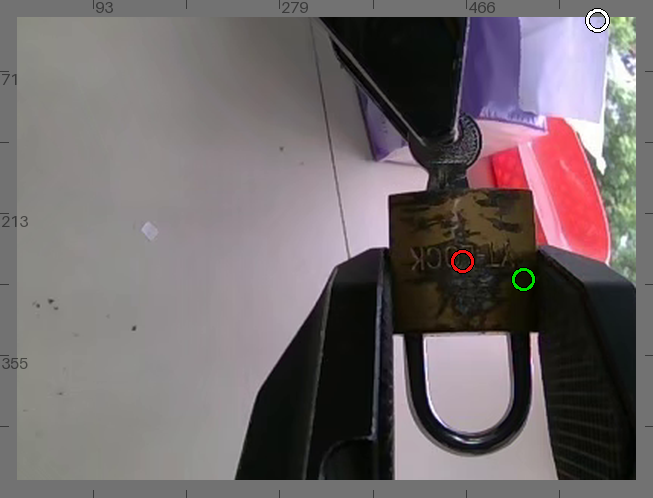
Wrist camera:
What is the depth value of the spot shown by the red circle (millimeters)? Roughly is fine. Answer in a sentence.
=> Seen from the camera, the spot shown by the red circle lies at a depth of 94mm.
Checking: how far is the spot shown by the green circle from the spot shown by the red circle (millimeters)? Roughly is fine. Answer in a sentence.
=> The distance of the spot shown by the green circle from the spot shown by the red circle is about 10mm.
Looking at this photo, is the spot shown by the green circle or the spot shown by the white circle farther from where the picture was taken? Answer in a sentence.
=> Of the spot shown by the green circle and the spot shown by the white circle, the one farther from the camera is the spot shown by the white circle.
